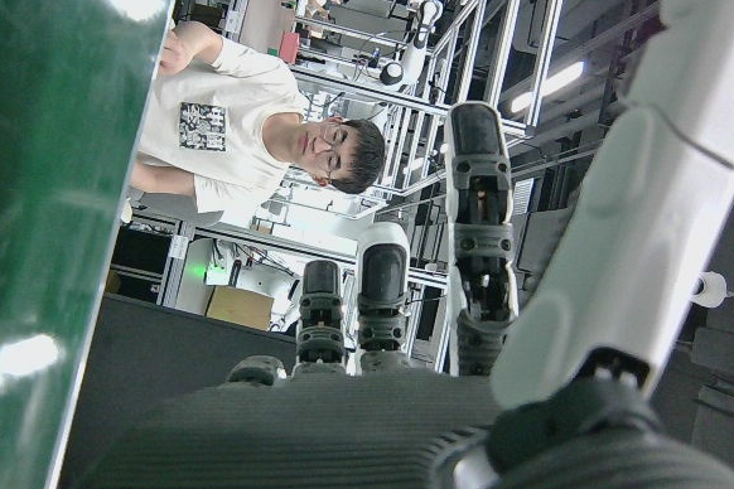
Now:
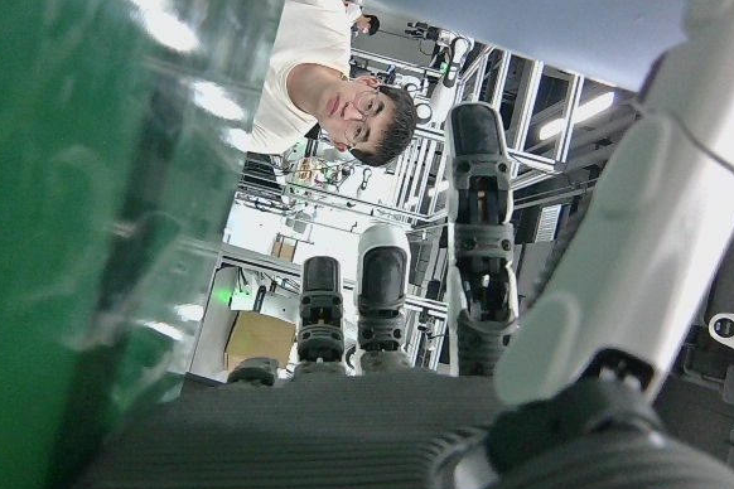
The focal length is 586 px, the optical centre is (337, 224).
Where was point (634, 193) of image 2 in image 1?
moved
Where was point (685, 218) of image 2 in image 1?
moved
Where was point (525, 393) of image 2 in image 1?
on the gripper
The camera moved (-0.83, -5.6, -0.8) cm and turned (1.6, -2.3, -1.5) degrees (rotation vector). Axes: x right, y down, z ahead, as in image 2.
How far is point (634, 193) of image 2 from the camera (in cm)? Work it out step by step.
Same point in image 1: it moved, so can't triangulate
Depth by eye ≈ 6.9 cm
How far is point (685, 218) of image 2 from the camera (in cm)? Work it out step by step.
Same point in image 1: it moved, so can't triangulate
Depth by eye ≈ 6.7 cm
